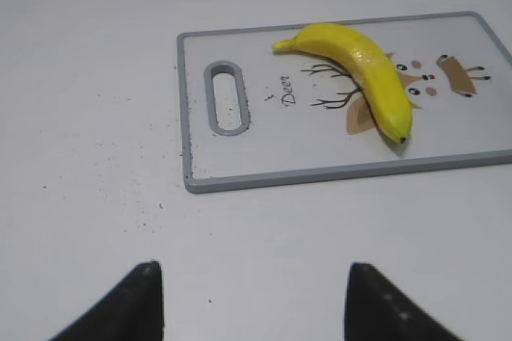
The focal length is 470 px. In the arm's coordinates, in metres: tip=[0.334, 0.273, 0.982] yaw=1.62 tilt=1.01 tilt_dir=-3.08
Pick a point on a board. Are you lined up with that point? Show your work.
Board: pixel (320, 153)
Where the gripper would land if lowered straight down: below the picture
Gap right in the picture ~ 0.061 m
Gap up in the picture ~ 0.231 m
Picture right, in the arm's axes = (cos(yaw), sin(yaw)) = (cos(1.62), sin(1.62)) = (-0.049, 0.999)
Picture up, in the arm's axes = (-sin(yaw), cos(yaw)) = (-0.999, -0.049)
Move = gap right * picture right + gap up * picture up = 0.061 * (-0.049, 0.999) + 0.231 * (-0.999, -0.049) = (-0.234, 0.050) m
Target = tip + move = (0.334, 0.273) + (-0.234, 0.050) = (0.100, 0.323) m
Distance to move = sqrt((-0.234)**2 + 0.050**2) = 0.239 m
Lined up (within 0.02 m)? 0.239 >= 0.02, so no
